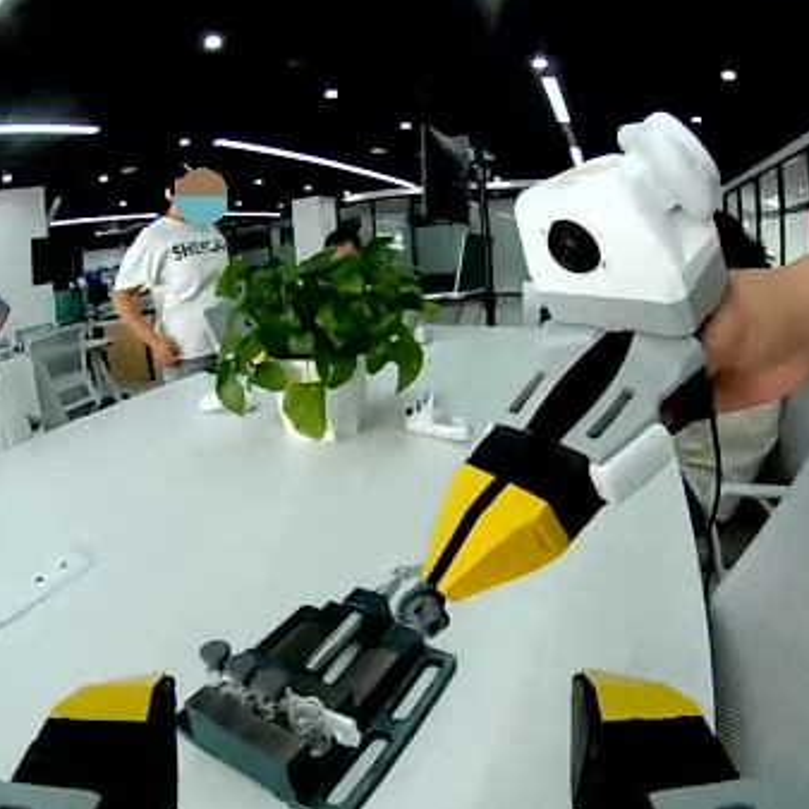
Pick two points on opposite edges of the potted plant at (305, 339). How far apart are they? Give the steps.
True size ~ 28.6 cm
Opposite edges: (226, 339), (415, 339)
Size in the image = 415 - 226 = 189 px
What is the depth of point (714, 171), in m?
0.13
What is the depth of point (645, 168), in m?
0.14
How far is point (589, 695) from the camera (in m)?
0.09
